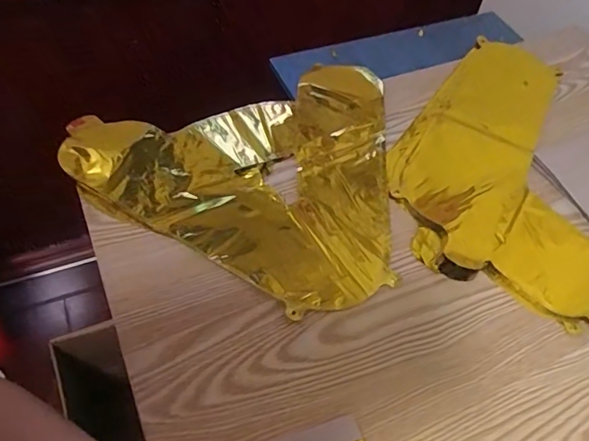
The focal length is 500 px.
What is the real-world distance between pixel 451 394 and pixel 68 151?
1.515 ft

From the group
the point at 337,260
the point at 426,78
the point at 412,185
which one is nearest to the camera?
the point at 337,260

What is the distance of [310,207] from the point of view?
53.0cm

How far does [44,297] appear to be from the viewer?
1344 mm

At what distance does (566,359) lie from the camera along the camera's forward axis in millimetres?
450

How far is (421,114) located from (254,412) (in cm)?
42.5

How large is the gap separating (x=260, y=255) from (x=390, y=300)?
0.13 m

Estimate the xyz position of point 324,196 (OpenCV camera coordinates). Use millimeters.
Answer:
(33, -26, 542)

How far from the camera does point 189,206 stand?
52.4 cm

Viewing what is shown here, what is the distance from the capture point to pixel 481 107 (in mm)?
648

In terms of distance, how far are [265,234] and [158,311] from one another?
0.13 metres

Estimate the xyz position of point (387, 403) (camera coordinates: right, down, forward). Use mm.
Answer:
(78, 154, 415)

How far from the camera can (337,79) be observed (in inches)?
26.04

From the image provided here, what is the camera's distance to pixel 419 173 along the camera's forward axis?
0.57 metres

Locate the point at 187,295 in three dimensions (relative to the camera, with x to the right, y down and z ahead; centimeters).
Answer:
(-9.9, 7.0, 46.4)

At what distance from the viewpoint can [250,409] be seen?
0.41 m

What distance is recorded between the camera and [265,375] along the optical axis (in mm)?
424

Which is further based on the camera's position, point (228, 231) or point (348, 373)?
point (228, 231)

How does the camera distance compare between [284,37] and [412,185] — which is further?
[284,37]

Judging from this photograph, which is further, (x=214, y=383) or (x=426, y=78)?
(x=426, y=78)

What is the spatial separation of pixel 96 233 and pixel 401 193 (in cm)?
32.2

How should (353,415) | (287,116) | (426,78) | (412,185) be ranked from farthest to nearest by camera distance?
1. (426,78)
2. (287,116)
3. (412,185)
4. (353,415)

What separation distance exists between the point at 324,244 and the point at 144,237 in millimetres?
180
